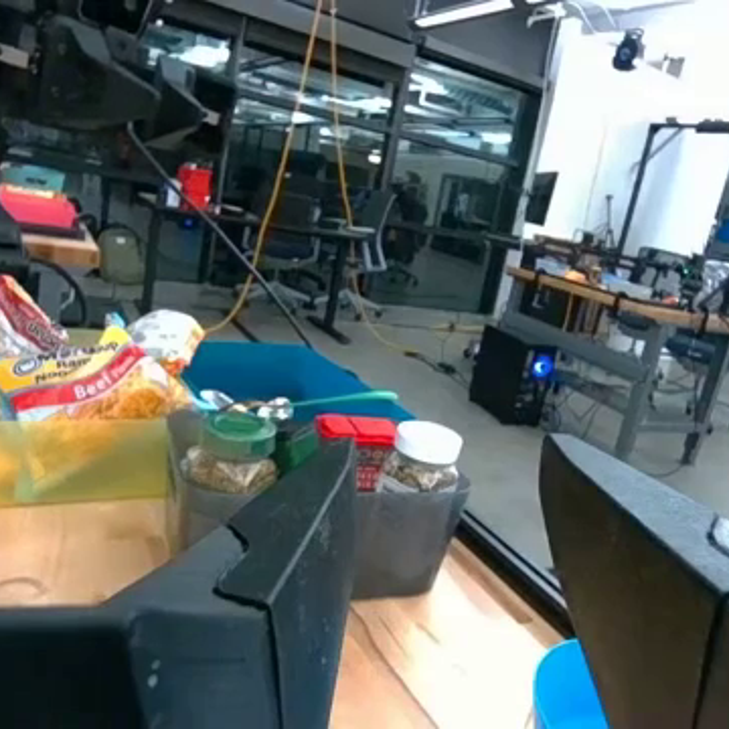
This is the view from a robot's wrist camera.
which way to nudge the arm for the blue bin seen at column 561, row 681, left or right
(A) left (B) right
B
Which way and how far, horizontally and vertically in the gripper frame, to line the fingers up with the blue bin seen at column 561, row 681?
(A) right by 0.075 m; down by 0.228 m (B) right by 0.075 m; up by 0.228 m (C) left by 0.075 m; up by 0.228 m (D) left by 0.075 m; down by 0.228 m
A
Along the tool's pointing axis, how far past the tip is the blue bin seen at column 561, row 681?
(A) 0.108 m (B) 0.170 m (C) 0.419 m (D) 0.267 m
B
